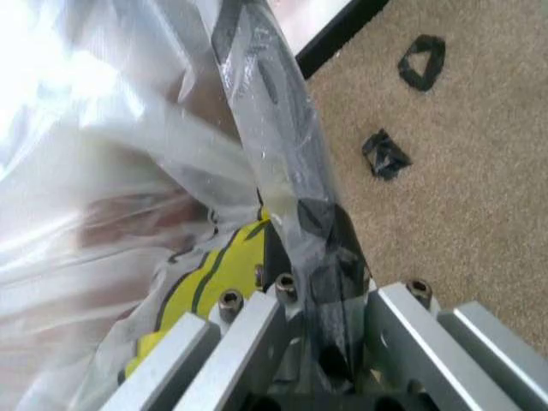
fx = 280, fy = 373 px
depth of point <299, 24>:
44.6 centimeters
camera-to-point <418, 25> distance:
43.2 centimeters
closer one (point <453, 131>, point <363, 144>):
point <453, 131>
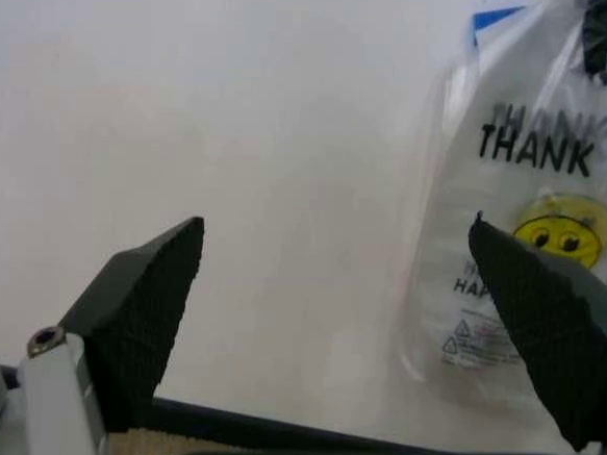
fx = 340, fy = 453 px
depth of point <559, 174>:
38.3 centimeters
camera-to-point <483, 105> distance:
37.0 centimeters
closer one (point <220, 353>, point <100, 54>):
point <100, 54>
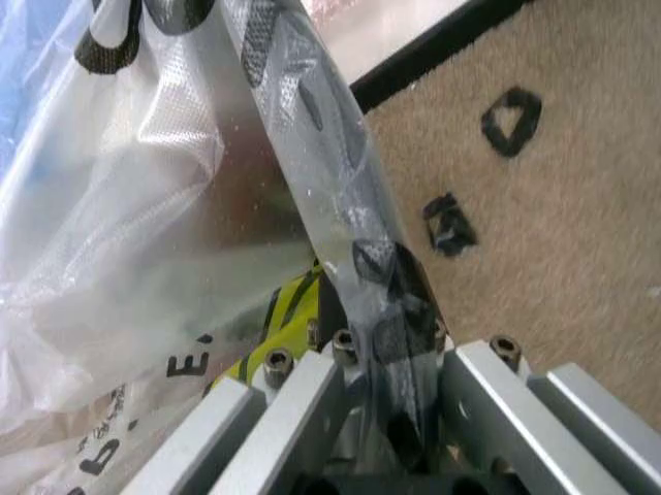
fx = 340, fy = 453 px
depth of point <397, 409>:
7.2 centimeters
camera-to-point <585, 35> distance:
38.2 centimeters
closer one (point <379, 390>, point <558, 281>):
point <379, 390>
